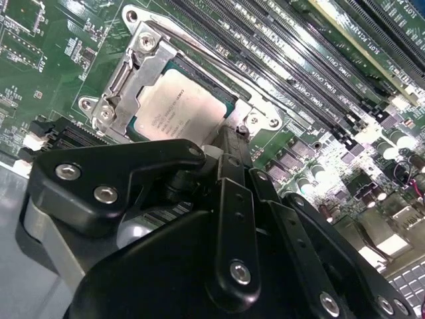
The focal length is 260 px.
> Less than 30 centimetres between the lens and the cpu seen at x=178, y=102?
yep
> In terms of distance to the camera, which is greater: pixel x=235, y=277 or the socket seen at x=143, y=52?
That's the socket seen at x=143, y=52.
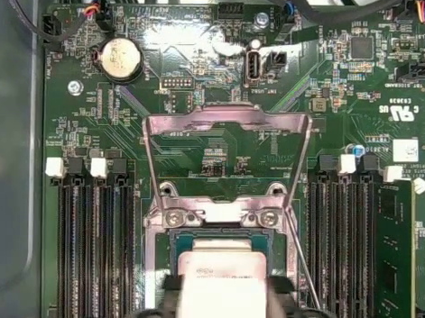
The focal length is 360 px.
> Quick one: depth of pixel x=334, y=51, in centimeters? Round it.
The camera is 18 centimetres from pixel x=334, y=51.
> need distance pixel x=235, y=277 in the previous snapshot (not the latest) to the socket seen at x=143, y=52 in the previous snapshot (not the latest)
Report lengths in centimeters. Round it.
Approximately 12 centimetres.
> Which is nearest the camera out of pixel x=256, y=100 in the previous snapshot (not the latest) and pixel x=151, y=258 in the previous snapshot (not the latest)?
That's pixel x=151, y=258 in the previous snapshot (not the latest).
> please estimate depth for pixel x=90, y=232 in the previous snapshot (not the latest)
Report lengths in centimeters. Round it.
Roughly 7 centimetres.
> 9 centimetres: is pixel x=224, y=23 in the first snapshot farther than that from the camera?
yep
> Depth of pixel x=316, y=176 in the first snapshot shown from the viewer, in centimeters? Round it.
Roughly 16 centimetres.
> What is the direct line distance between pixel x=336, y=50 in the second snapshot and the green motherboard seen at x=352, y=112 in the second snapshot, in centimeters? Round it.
roughly 3 centimetres
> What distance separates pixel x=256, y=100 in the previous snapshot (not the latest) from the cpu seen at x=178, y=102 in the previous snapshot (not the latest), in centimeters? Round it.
~4 centimetres
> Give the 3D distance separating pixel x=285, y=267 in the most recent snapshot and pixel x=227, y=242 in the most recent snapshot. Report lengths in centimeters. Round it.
Close to 3 centimetres.
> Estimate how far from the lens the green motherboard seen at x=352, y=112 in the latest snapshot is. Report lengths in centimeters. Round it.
I'd say 18 centimetres.
